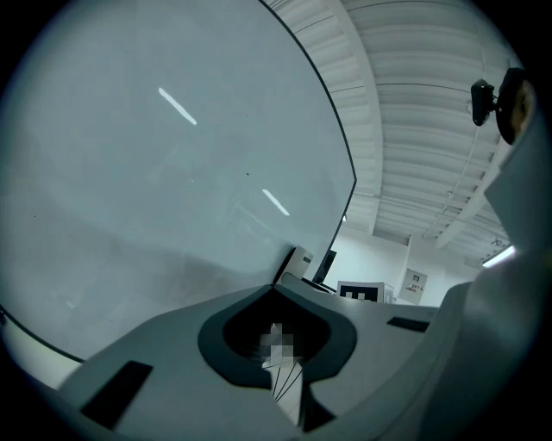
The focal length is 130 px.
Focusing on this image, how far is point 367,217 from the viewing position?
2.568 metres

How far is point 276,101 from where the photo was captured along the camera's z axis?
20.4 centimetres

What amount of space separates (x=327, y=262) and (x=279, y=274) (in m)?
1.755

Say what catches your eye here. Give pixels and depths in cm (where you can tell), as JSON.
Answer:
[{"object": "whiteboard", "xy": [155, 156]}, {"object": "eraser", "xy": [297, 259], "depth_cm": 28.4}]

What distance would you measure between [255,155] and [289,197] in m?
0.112

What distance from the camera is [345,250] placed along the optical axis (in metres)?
2.805

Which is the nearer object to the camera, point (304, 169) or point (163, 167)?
point (163, 167)

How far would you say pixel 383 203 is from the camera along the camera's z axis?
6.613 feet

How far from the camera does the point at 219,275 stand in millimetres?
194

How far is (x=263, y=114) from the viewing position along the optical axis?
19.3cm

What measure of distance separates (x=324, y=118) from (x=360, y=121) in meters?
1.476

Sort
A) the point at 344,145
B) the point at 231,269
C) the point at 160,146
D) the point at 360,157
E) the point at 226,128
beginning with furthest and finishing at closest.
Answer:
the point at 360,157 > the point at 344,145 > the point at 231,269 > the point at 226,128 > the point at 160,146

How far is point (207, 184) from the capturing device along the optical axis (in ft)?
0.529

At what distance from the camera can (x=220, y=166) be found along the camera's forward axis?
16.8cm

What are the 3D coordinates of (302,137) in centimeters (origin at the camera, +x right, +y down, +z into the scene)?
(6.6, -18.0, 26.7)

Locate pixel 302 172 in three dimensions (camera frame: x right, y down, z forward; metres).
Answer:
(0.067, -0.100, 0.286)

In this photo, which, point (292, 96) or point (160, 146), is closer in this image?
point (160, 146)

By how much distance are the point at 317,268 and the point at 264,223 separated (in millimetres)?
320
